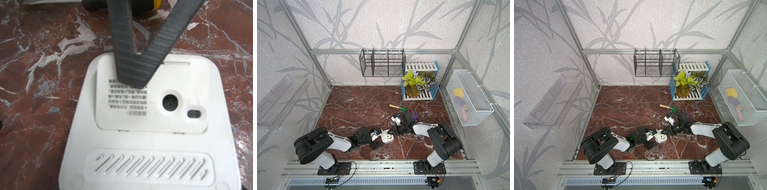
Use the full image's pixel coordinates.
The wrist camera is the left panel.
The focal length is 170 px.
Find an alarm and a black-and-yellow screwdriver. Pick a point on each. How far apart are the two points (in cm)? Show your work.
Alarm: at (149, 147), depth ≈ 8.0 cm
Black-and-yellow screwdriver: at (141, 1), depth ≈ 18.1 cm
Difference across the image ≈ 11.6 cm
Depth difference = 18.1 - 8.0 = 10.1 cm
Total distance = √(difference across the image² + depth difference²) = √(11.6² + 10.1²) = 15.4 cm
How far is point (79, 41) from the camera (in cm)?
17.7
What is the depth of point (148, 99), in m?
0.083
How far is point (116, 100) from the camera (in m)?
0.084
